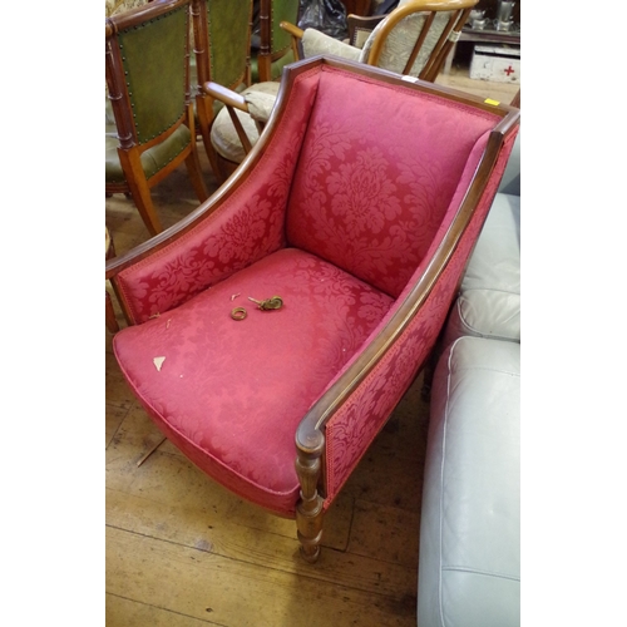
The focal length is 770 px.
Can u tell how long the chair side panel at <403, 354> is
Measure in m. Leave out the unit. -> 0.84
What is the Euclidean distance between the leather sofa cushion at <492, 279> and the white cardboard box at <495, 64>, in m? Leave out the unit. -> 2.31
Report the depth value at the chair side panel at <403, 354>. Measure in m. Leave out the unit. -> 1.54
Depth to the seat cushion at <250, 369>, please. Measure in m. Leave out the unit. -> 1.63
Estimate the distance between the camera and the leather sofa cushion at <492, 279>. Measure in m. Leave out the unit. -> 1.85
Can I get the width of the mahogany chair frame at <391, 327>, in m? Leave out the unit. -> 0.68
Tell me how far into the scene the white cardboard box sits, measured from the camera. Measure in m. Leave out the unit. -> 3.80
